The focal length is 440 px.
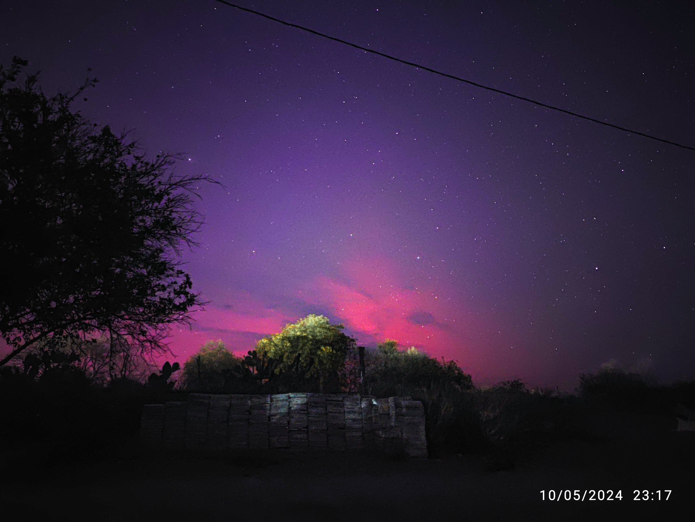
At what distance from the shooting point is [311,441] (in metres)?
11.0

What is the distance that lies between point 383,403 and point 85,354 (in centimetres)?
744

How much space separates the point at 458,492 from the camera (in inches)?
317

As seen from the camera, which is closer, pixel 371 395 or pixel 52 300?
pixel 52 300

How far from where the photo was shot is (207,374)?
19.8m

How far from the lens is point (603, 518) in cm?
679

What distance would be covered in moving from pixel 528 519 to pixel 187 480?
19.8ft

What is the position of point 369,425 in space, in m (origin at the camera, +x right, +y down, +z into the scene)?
(0.56, 4.21, 11.34)

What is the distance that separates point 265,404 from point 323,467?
8.10 ft

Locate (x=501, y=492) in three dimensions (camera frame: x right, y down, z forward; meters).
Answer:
(2.82, 4.23, 8.12)

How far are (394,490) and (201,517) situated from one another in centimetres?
339

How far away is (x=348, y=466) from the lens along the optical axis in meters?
9.83

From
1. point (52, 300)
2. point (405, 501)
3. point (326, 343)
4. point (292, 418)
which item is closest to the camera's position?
point (405, 501)

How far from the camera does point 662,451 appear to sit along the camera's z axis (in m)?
11.8

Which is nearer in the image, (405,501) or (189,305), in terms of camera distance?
(405,501)

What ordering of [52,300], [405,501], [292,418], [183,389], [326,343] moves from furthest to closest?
[326,343], [183,389], [292,418], [52,300], [405,501]

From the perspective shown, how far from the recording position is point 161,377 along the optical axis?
1355 centimetres

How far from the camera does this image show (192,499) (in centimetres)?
728

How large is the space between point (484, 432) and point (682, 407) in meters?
15.8

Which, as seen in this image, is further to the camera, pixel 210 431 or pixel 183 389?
pixel 183 389

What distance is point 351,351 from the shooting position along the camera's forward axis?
25.3m

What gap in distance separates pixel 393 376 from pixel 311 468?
1451 centimetres

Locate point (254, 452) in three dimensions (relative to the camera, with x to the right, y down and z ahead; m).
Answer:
(-2.23, 4.58, 10.62)
